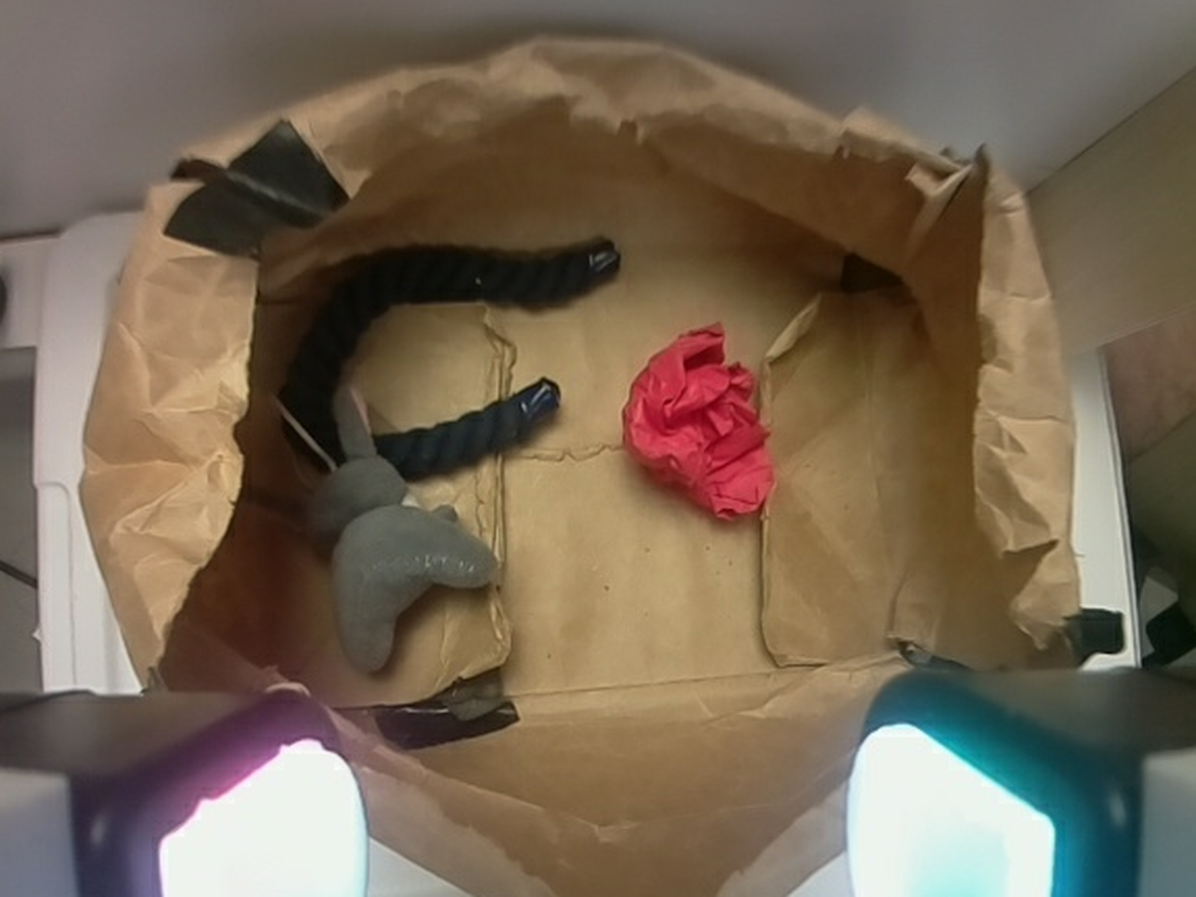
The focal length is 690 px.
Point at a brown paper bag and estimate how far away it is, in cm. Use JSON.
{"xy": [696, 663], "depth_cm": 26.6}
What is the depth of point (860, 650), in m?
0.27
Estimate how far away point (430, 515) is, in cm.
22.1
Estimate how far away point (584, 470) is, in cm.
27.1
